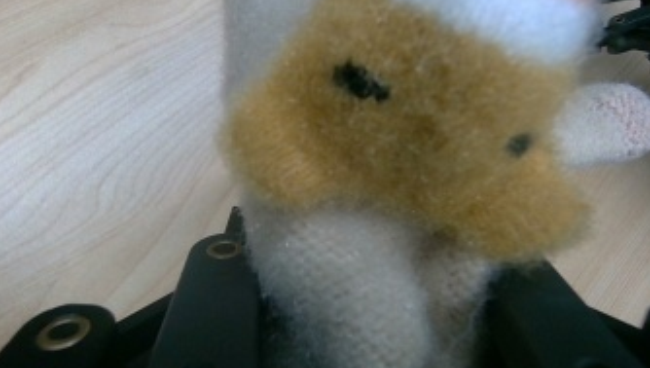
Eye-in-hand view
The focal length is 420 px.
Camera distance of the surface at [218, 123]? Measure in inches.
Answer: approximately 9.1 inches
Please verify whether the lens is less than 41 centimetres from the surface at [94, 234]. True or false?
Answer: true
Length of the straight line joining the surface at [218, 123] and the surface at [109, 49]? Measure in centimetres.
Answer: approximately 7.0 centimetres
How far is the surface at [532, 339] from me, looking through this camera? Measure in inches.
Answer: approximately 2.3 inches
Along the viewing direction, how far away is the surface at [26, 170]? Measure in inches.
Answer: approximately 7.7 inches
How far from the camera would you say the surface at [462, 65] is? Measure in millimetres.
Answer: approximately 59 millimetres
